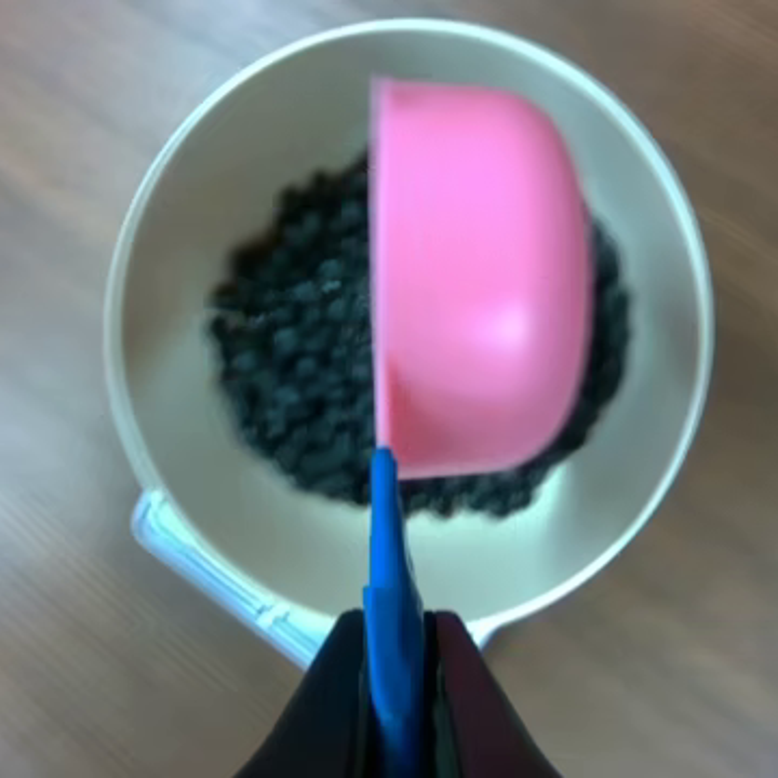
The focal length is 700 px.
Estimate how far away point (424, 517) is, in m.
0.25
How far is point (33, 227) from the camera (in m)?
0.34
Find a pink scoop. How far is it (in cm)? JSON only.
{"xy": [480, 217], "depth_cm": 12.0}
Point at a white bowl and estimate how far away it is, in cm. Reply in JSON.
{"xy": [277, 128], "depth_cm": 21.7}
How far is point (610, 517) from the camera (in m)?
0.19
